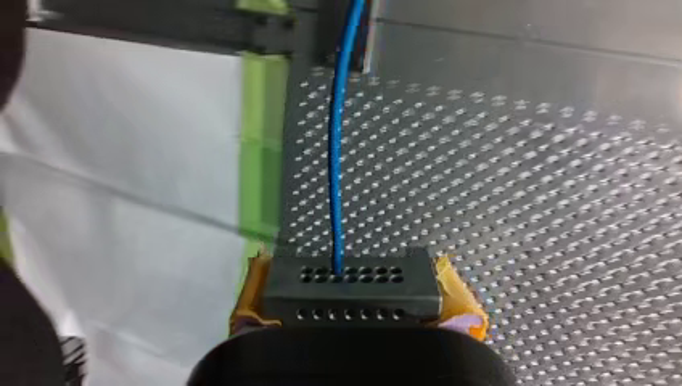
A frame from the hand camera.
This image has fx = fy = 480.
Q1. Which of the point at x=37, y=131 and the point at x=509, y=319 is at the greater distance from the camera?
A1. point at x=37, y=131

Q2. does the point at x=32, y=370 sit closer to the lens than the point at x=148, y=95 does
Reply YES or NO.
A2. NO

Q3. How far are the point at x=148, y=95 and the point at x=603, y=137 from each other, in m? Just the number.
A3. 0.480

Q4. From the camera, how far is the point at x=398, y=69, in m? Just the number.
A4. 0.468

